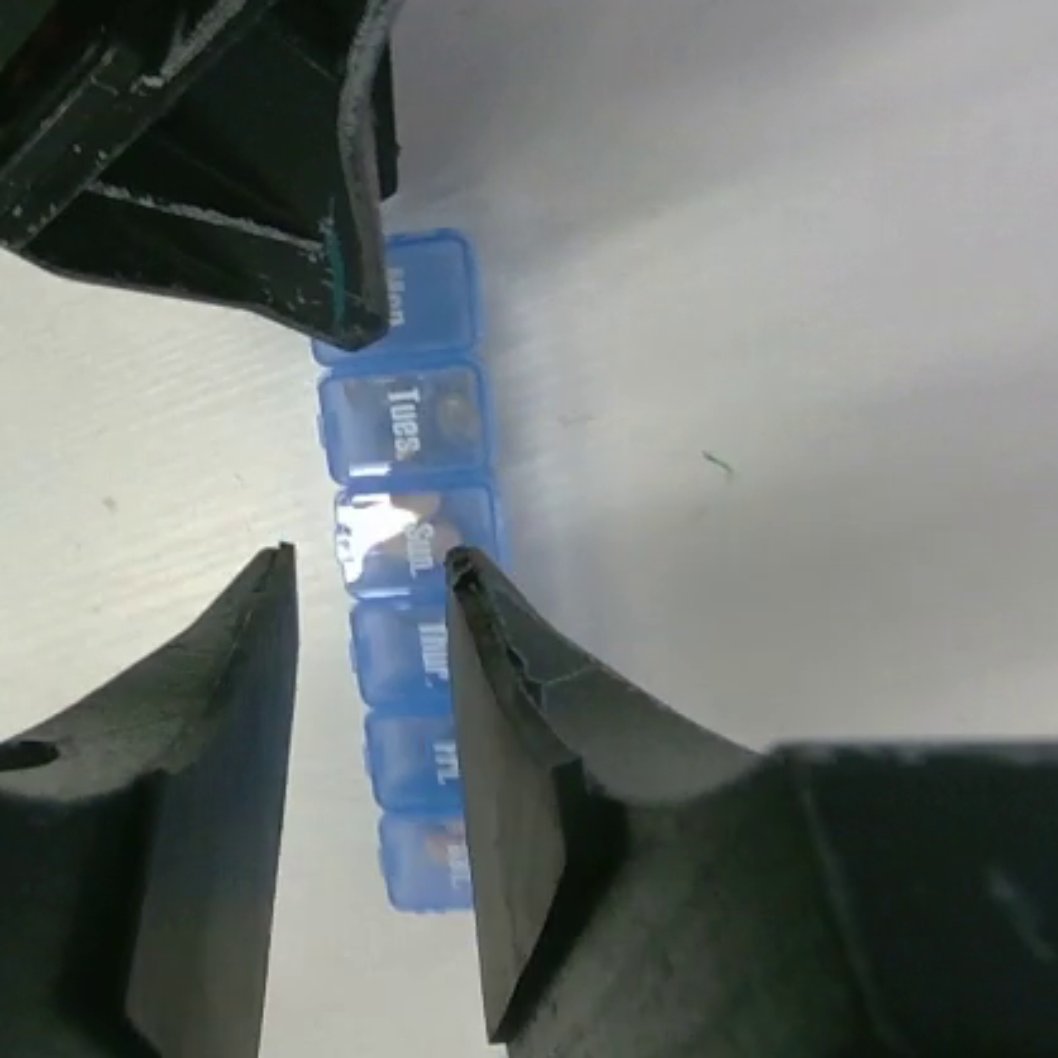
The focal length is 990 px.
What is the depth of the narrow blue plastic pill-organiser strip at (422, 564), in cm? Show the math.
Real span ≈ 16.1 cm
Opposite edges: (387, 260), (463, 906)
Span in pixels = √((463 − 387)² + (906 − 260)²) = 650 px
Distance = focal length × real span / span in pixels = 990 × 16.1 / 650 = 24.5 cm
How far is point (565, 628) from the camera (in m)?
0.25
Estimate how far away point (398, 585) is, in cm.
23.5
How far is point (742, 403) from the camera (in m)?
0.24
